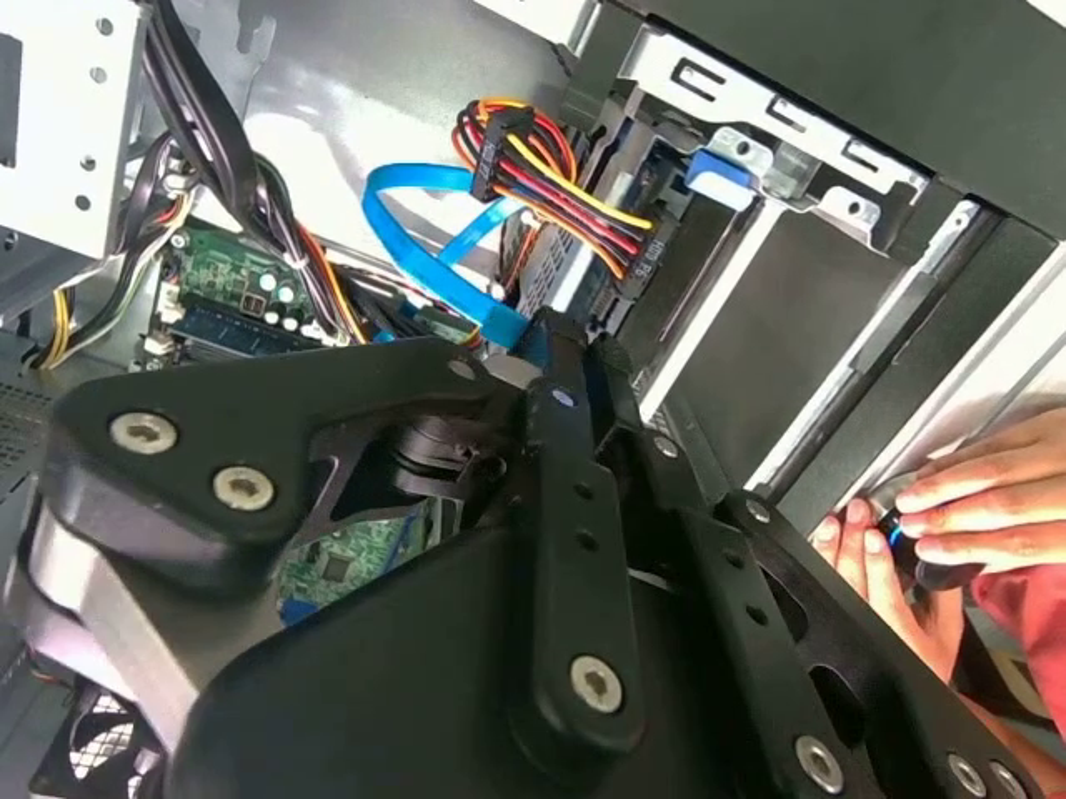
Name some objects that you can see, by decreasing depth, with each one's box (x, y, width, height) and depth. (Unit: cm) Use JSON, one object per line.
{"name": "green circuit board", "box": [278, 511, 150, 97], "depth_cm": 41.9}
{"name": "black cable bundle", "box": [67, 230, 91, 121], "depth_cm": 31.9}
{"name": "green circuit board", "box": [178, 226, 135, 94], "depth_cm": 31.4}
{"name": "black cable bundle", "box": [345, 276, 88, 64], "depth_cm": 28.0}
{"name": "black cable bundle", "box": [117, 133, 56, 120], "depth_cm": 23.6}
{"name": "black cable bundle", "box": [143, 0, 213, 336], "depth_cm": 18.2}
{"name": "multicolored power cable", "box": [453, 98, 200, 182], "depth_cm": 17.1}

